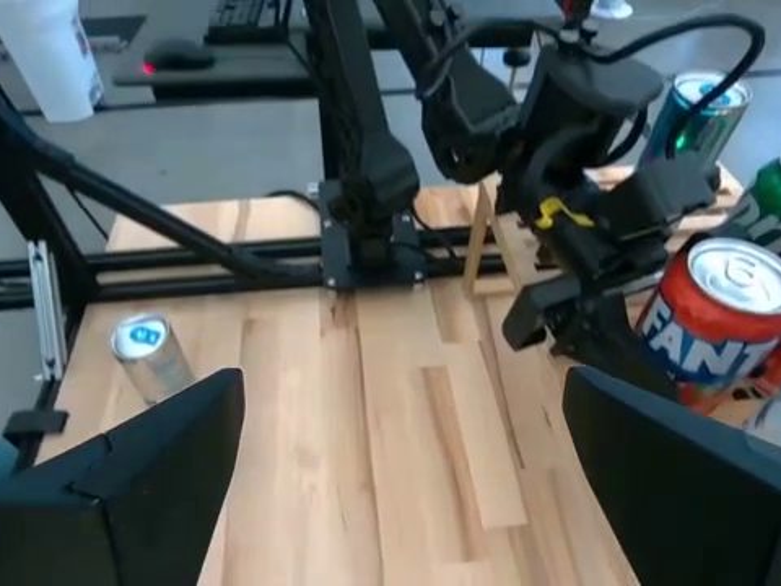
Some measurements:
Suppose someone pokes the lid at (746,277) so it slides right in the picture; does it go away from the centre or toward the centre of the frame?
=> away from the centre
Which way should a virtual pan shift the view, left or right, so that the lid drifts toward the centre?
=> right
